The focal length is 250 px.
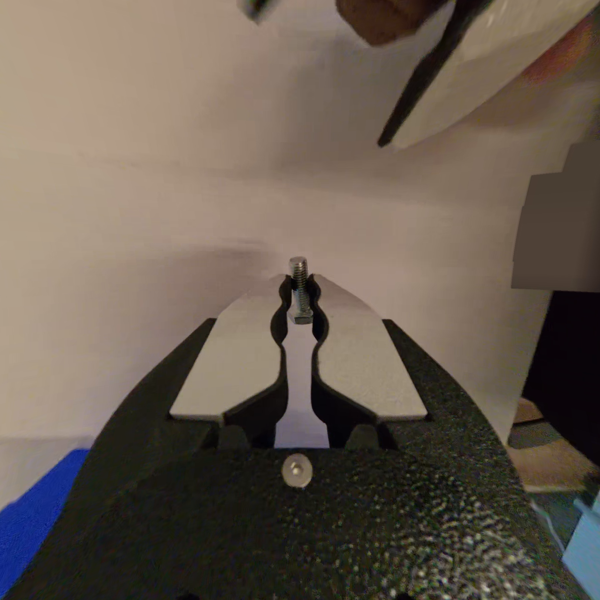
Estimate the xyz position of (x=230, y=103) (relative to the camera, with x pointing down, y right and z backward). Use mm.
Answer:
(-135, -48, -173)

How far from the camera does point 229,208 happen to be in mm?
189

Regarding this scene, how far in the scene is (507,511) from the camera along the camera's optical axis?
0.048m

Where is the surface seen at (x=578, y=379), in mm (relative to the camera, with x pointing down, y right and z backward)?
(74, 260, -235)

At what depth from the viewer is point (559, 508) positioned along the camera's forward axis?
4.799 feet

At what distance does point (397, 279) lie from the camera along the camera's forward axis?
0.218 meters

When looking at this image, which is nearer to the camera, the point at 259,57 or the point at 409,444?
the point at 409,444

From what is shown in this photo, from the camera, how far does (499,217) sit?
21.7cm

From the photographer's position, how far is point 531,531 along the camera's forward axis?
0.149 feet

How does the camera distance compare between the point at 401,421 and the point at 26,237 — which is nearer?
the point at 401,421

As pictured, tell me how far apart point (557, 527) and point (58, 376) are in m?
2.529

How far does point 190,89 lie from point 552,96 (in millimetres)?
276

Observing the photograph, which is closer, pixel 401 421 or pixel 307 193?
pixel 401 421

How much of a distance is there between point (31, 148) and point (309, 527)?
255 mm

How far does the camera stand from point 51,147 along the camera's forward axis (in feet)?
0.544

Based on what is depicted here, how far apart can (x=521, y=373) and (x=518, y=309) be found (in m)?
0.072

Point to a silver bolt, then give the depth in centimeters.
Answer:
(300,292), 13.9 centimeters

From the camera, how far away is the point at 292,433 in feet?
0.790
